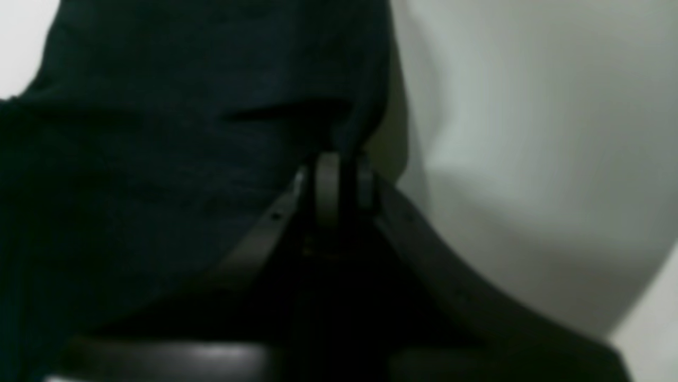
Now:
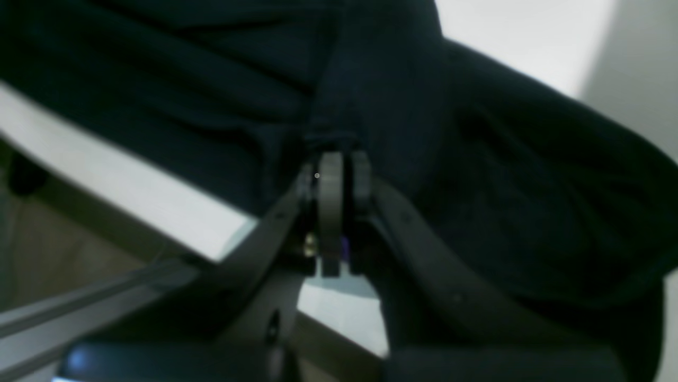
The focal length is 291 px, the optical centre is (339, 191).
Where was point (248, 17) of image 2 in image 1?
out of view
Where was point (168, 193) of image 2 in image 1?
out of view
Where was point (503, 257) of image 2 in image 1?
out of view
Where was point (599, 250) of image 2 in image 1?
out of view
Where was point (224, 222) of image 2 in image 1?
out of view
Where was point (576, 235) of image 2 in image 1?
out of view
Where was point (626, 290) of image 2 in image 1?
out of view
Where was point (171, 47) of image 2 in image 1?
out of view
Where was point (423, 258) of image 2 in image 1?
on the gripper
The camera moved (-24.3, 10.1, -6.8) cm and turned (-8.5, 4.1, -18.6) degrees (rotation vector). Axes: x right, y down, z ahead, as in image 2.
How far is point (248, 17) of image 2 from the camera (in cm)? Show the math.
In image 1: out of view, so can't triangulate
Depth: about 19.3 cm
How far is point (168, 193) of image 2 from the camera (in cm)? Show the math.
In image 1: out of view, so can't triangulate
Depth: about 21.7 cm
